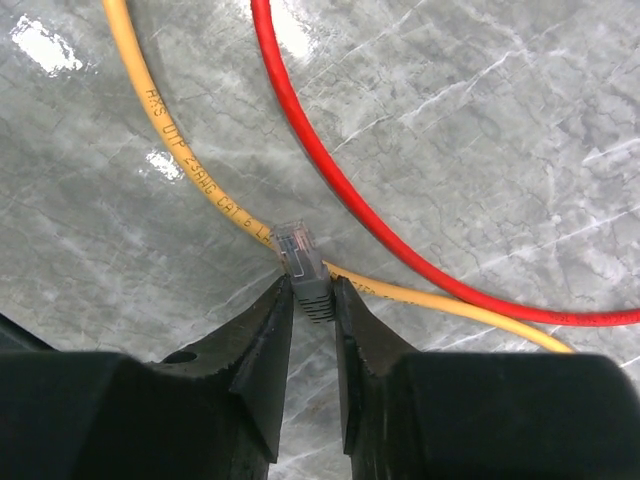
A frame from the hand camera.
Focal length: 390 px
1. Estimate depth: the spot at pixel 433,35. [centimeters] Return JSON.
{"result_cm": 13.5}
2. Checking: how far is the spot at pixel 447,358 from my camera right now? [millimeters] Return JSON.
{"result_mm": 34}
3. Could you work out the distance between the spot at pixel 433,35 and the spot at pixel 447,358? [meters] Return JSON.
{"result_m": 0.131}
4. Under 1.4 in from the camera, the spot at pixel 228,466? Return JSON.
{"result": false}
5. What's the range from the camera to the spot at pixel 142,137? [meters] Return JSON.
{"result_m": 0.130}
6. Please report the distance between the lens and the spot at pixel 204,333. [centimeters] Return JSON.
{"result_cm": 15.2}
